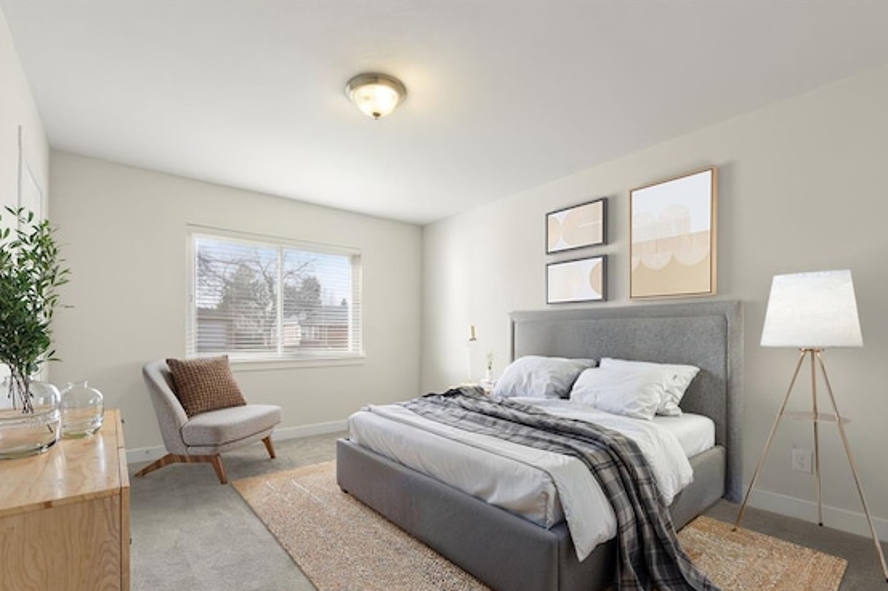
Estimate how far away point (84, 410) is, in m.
1.52
